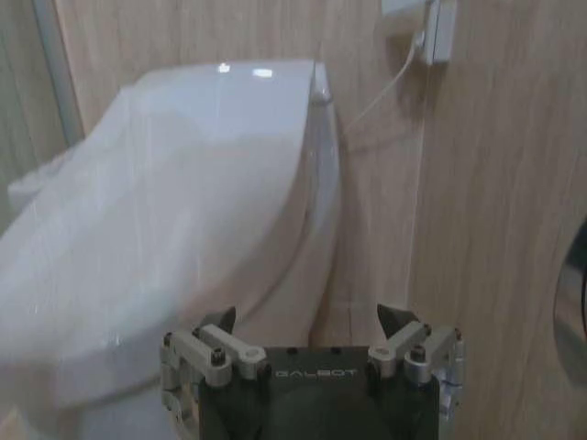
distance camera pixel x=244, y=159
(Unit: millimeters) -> 384
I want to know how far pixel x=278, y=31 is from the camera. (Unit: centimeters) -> 77.4
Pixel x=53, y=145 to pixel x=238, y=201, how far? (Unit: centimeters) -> 87.1
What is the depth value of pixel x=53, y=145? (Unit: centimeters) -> 87.5
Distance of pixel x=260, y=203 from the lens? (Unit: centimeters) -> 33.6
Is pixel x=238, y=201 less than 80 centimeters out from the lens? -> Yes
